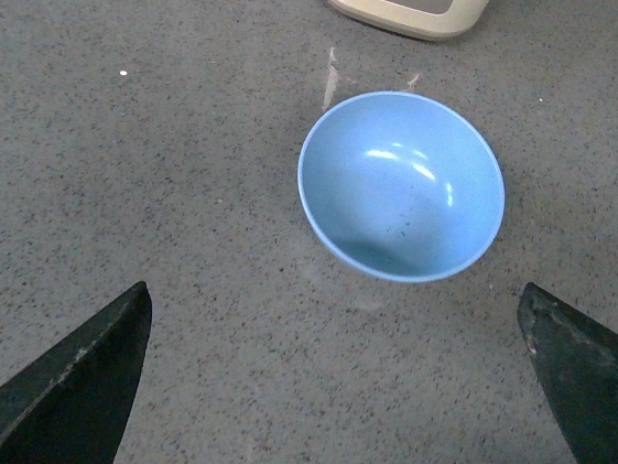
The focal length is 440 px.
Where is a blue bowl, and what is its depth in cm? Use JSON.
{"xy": [401, 180], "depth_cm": 33.4}
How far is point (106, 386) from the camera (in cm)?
8.0
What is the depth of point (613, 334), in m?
0.081
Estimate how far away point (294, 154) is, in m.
0.342
